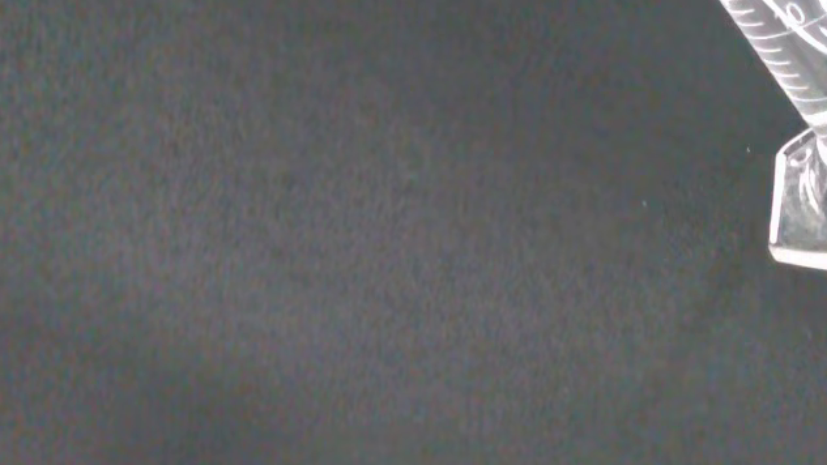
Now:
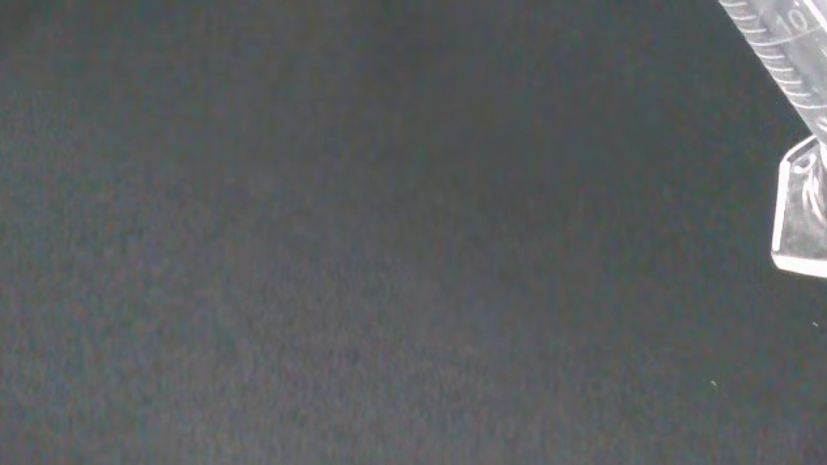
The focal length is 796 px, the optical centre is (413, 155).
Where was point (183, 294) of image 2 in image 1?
[95, 118]
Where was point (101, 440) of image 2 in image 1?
[20, 267]
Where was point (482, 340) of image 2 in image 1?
[423, 166]
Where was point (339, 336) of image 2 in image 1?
[273, 162]
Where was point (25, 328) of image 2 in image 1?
out of view
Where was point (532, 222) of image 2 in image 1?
[479, 46]
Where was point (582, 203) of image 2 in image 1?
[532, 26]
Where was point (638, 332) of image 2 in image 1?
[578, 157]
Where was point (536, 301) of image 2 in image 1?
[479, 127]
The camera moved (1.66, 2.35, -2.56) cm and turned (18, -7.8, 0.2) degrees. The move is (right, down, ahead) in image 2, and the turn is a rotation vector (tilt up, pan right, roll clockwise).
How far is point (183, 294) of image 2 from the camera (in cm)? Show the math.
Match in image 1: (95, 118)
Lens distortion: small
With the camera's turn undone = (95, 118) rotated by (-18, 7.8, -0.2) degrees = (207, 371)
Parallax in y = 371 - 294 = 77 px
Pixels from centre = 371 - 155 = 216 px
Depth = (focal length * move down - pixels from centre * move ahead) / parallax = (796 * 2.35 - 216 * (-2.56)) / 77 = (1870.6 - (-552.96)) / 77 = 2423.56 / 77 = 31.5 cm
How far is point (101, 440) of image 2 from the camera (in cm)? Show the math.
Match in image 1: (20, 267)
Lens distortion: small
With the camera's turn undone = (20, 267) rotated by (-18, 7.8, -0.2) degrees = (118, 530)
Parallax in y = 530 - 440 = 90 px
Pixels from centre = 530 - 155 = 375 px
Depth = (focal length * move down - pixels from centre * move ahead) / parallax = (796 * 2.35 - 375 * (-2.56)) / 90 = (1870.6 - (-960)) / 90 = 2830.6 / 90 = 31.5 cm
